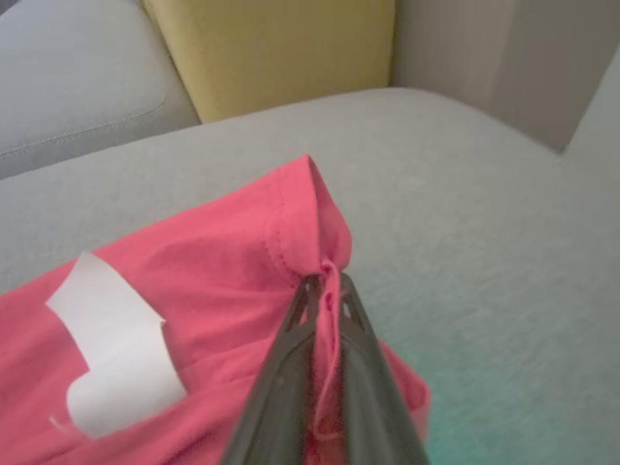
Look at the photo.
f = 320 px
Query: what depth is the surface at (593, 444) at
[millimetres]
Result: 115 mm or so.
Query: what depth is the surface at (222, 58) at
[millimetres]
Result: 432 mm or so.
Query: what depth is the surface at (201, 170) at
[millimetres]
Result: 259 mm or so.
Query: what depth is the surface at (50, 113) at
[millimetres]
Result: 459 mm or so.
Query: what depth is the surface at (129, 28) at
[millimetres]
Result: 789 mm or so.
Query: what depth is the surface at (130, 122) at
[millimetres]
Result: 483 mm or so.
